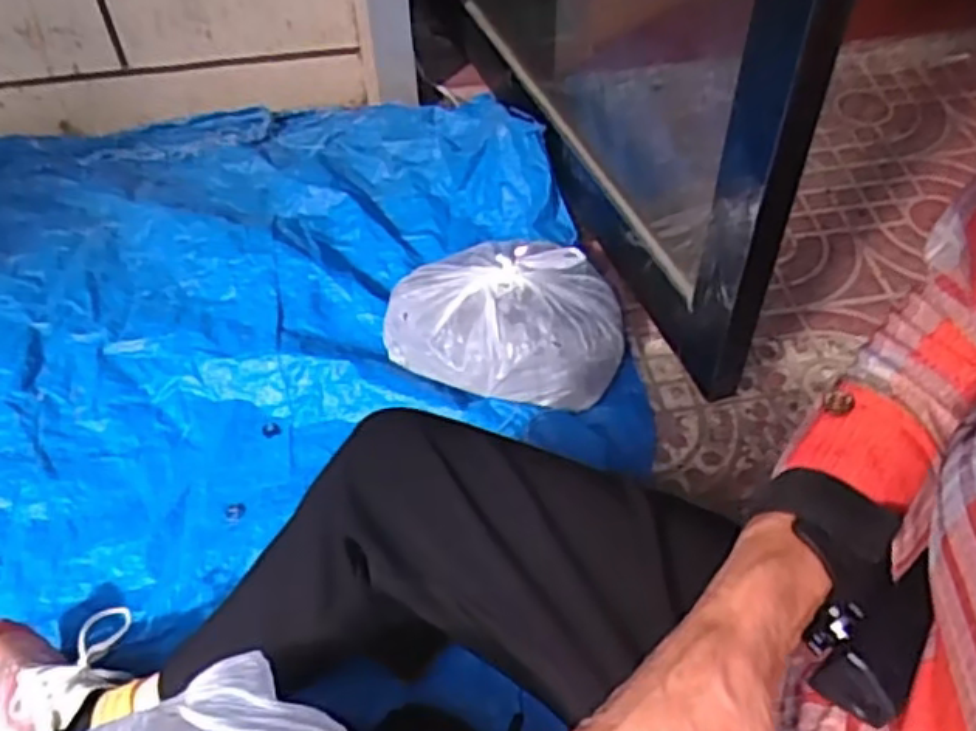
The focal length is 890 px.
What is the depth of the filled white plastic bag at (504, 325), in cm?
106.8
